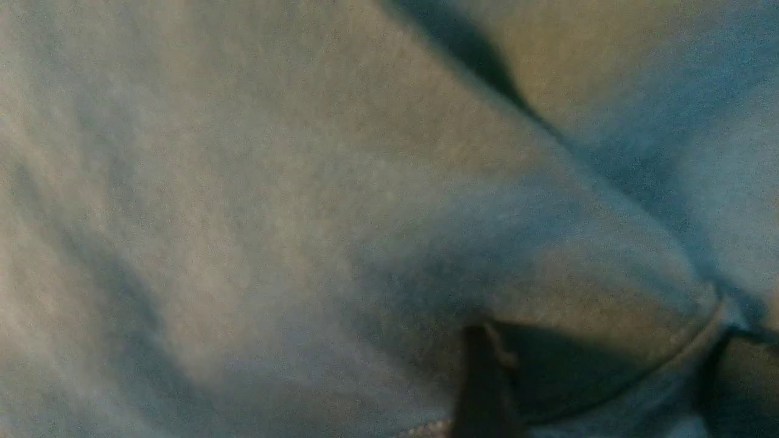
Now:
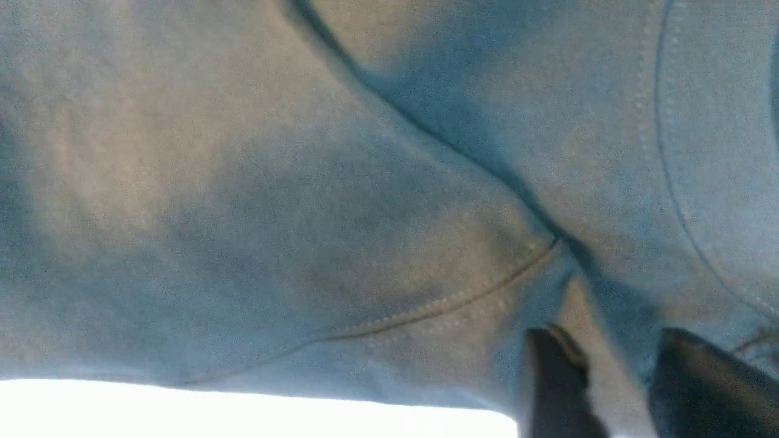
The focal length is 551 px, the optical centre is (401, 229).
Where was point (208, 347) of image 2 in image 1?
out of view
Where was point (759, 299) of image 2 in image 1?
out of view
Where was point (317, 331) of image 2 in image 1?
out of view
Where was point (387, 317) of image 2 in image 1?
out of view
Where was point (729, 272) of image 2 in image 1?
out of view
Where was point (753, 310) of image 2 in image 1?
out of view
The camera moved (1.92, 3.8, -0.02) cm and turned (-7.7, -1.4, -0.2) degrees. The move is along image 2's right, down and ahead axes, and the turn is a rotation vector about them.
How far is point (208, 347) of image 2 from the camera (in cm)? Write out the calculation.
In image 1: out of view, so can't triangulate
Depth ≈ 16.8 cm
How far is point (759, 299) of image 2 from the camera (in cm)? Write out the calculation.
In image 1: out of view, so can't triangulate
Depth ≈ 14.2 cm
